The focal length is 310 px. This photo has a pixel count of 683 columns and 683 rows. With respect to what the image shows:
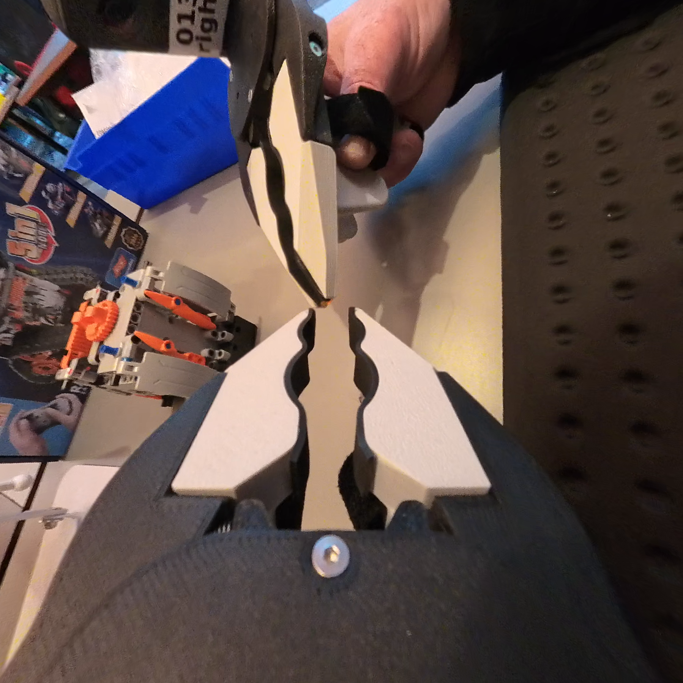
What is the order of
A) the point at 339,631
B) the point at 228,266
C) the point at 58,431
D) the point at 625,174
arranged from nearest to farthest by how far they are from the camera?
the point at 339,631
the point at 625,174
the point at 228,266
the point at 58,431

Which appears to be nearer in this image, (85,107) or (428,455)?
(428,455)

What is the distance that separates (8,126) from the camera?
3.396 metres

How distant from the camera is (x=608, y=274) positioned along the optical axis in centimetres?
14.9

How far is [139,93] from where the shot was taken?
357 mm

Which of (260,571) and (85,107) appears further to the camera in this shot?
(85,107)

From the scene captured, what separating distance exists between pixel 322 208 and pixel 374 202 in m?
0.039

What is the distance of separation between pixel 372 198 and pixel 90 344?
24.0 cm

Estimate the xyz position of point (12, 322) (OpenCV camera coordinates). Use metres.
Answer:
(-0.346, -0.020, 0.312)

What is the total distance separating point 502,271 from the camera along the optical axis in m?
0.187

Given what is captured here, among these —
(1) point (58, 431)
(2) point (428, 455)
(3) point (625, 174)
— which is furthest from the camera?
(1) point (58, 431)

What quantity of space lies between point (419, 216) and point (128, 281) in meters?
0.211

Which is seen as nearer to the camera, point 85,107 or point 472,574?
point 472,574

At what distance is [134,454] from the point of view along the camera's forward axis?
6.8 cm

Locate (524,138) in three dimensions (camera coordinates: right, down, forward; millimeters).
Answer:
(114, -127, 195)

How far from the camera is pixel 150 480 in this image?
0.063m

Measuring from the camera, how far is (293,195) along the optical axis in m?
0.137

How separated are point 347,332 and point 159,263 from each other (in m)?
0.316

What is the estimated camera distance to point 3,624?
30.7 centimetres

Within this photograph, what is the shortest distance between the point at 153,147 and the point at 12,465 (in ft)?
1.537

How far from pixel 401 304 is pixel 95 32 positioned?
206 millimetres

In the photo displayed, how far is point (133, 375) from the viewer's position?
0.183 m

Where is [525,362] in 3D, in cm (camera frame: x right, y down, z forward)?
(9.2, 1.1, 15.6)
